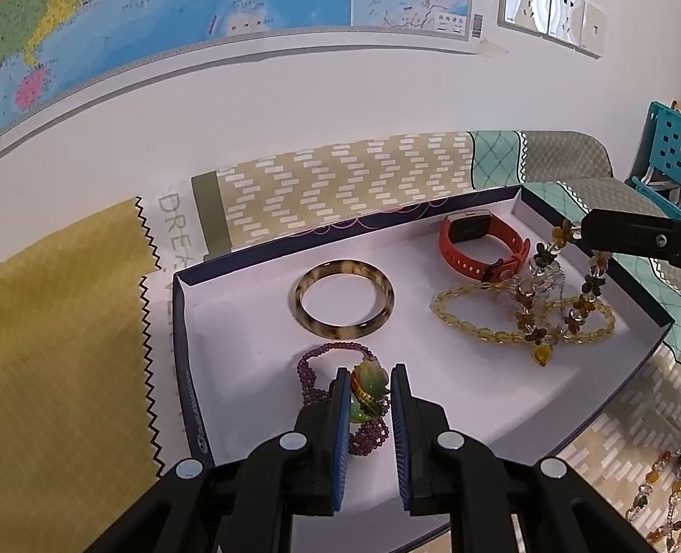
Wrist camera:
> Which sits in front relative to the camera, the green-and-orange ornament seen at column 367, row 381 or the orange watch seen at column 482, row 244?
the green-and-orange ornament
> Can you tell how far the spot at pixel column 646, row 224 is from the camera?
about 97 millimetres
> What's the spatial distance between the green-and-orange ornament seen at column 367, row 381 and the orange watch seen at column 482, row 244?
about 182 millimetres
> What's the camera depth reading for the spot at pixel column 284, row 465?
about 69 millimetres
> How far is the open white-lined box seen at column 181, row 354 from me, looking through this camera?
about 159 millimetres
